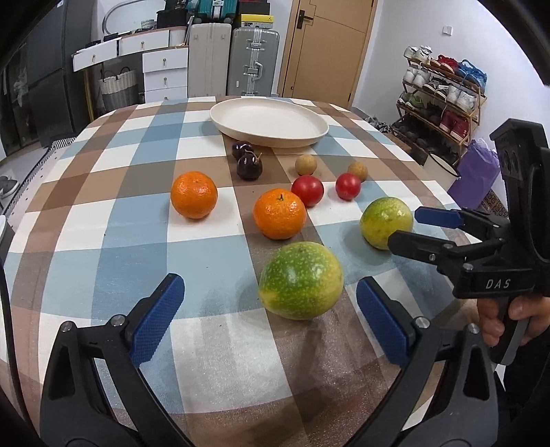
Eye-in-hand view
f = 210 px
- closest to cam between the round cream plate at <268, 122> and the bench at <103, 241>?
- Should be the bench.
- Between the bench at <103, 241> and the spot at pixel <131, 202>, how far is it? (in cm)
- 6.4 cm or so.
- From this vantage point, how far off is the spot at pixel <173, 193>? (in cm)
- Close to 20.1 cm.
